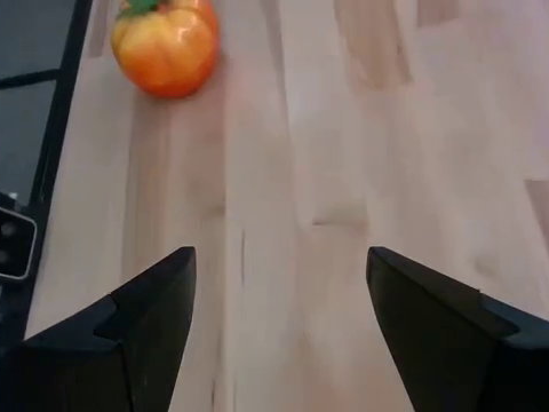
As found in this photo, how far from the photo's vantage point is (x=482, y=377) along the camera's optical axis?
64mm

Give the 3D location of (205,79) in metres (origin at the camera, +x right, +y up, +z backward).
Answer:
(-0.052, 0.095, -0.278)

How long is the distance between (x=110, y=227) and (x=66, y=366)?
0.233 m

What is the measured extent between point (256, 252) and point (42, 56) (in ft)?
0.973

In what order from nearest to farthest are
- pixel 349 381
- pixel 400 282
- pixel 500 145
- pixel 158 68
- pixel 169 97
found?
1. pixel 400 282
2. pixel 349 381
3. pixel 500 145
4. pixel 158 68
5. pixel 169 97

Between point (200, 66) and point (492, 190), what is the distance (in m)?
0.202

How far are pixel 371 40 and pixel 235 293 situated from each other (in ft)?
0.671

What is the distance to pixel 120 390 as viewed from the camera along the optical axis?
5.8cm

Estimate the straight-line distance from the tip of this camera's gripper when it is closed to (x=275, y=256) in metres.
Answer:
0.120

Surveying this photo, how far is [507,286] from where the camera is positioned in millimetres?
198

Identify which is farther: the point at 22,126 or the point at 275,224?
the point at 22,126

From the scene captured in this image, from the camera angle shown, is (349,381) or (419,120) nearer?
(349,381)

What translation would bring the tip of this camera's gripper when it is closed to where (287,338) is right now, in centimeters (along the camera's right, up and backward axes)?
(0.2, -5.6, -10.0)

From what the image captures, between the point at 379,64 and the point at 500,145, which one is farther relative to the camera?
the point at 379,64

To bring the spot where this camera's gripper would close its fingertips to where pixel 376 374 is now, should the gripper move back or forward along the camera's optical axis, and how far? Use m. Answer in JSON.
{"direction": "forward", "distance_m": 0.085}

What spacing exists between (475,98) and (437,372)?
0.710 feet

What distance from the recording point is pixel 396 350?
0.093 m

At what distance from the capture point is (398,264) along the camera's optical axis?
9.3 cm

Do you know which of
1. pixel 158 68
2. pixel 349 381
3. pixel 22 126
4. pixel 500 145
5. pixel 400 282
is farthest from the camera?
pixel 22 126

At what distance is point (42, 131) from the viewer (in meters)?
0.307

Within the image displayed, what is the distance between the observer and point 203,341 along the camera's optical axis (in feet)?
0.713

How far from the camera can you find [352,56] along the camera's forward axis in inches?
10.76

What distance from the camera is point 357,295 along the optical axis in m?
0.211

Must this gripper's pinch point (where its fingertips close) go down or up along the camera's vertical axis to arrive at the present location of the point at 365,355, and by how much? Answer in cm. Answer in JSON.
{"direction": "down", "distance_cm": 6.1}

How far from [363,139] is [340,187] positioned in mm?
37

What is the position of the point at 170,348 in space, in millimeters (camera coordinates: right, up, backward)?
(-23, -32, -83)

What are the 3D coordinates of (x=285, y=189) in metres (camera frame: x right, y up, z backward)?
(0.007, 0.011, -0.244)
